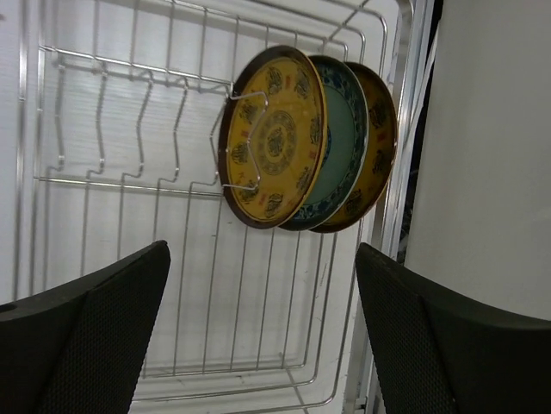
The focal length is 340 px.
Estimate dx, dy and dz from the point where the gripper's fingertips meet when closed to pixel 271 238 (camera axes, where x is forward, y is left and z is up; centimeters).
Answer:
(23.5, -0.1, -1.3)

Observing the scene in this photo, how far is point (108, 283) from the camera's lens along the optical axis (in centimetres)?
9.6

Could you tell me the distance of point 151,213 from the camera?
34.2 cm

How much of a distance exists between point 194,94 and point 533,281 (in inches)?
14.92

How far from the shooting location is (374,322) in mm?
120

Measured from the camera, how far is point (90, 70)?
0.307 meters

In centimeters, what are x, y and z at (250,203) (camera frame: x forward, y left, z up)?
(31.2, 2.4, 0.8)

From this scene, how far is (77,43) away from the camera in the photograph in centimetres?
30.1

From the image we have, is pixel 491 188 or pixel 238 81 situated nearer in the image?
pixel 238 81

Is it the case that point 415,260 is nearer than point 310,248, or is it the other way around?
point 310,248

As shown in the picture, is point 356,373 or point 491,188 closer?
point 491,188

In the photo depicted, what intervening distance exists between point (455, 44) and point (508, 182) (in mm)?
203

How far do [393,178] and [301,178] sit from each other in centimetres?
24.7

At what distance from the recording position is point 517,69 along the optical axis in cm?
35.2

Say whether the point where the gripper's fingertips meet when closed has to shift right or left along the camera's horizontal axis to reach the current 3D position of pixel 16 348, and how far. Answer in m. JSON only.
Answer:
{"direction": "left", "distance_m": 0.042}

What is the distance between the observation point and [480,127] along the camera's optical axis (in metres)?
0.390

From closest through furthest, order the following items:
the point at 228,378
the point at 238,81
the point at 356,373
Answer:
the point at 238,81
the point at 228,378
the point at 356,373

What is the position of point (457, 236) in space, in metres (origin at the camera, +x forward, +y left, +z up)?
(0.416, -0.226, -0.030)

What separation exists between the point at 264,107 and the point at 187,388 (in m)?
0.318

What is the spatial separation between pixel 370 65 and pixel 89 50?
0.293m

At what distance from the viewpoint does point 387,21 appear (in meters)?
0.390

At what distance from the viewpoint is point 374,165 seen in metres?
0.275

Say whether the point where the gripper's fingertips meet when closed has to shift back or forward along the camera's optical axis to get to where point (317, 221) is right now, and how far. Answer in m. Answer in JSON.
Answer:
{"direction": "forward", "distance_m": 0.126}

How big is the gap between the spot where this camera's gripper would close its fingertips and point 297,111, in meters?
0.155

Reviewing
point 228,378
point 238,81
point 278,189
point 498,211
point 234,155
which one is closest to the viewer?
point 278,189

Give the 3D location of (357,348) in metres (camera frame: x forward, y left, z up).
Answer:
(0.456, -0.111, -0.184)

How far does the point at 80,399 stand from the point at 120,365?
19mm
